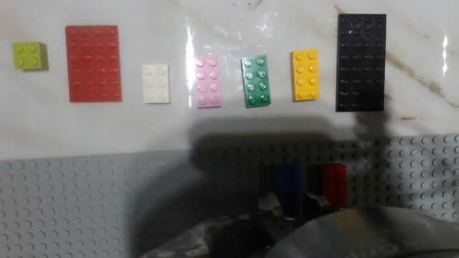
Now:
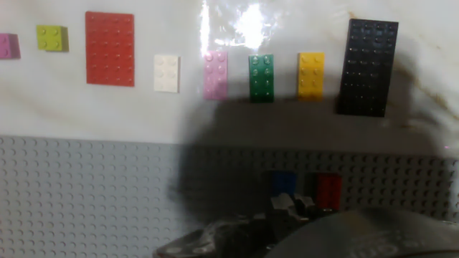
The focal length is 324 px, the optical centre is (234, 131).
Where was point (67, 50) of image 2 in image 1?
[47, 68]
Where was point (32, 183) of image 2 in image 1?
[14, 217]
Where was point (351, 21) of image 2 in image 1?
[339, 17]
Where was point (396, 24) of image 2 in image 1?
[384, 16]
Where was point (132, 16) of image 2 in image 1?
[116, 27]
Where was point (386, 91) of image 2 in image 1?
[382, 84]
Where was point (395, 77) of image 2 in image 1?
[389, 70]
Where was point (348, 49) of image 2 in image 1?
[340, 44]
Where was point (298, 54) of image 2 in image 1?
[291, 52]
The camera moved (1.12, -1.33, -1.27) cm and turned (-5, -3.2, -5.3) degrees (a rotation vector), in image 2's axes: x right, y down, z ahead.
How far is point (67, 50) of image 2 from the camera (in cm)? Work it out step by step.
Same point in image 1: (47, 68)
Lens distortion: small
Corrected for the turn = (47, 68) rotated by (5, 3.2, 5.3) degrees = (74, 24)
Shift in y = 24 - 50 = -26 px
Pixels from centre = 24 - 131 = -107 px
Depth = (focal length * move down - pixels from centre * move ahead) / shift = (324 * (-1.33) - (-107) * (-1.27)) / (-26) = (-430.92 - 135.89) / (-26) = -566.81 / (-26) = 21.8 cm
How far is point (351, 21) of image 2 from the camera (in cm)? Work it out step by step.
Same point in image 1: (339, 17)
Lens distortion: small
Corrected for the turn = (339, 17) rotated by (5, 3.2, 5.3) degrees = (376, -7)
Shift in y = -7 - 21 = -28 px
Pixels from centre = -7 - 131 = -138 px
Depth = (focal length * move down - pixels from centre * move ahead) / shift = (324 * (-1.33) - (-138) * (-1.27)) / (-28) = (-430.92 - 175.26) / (-28) = -606.18 / (-28) = 21.6 cm
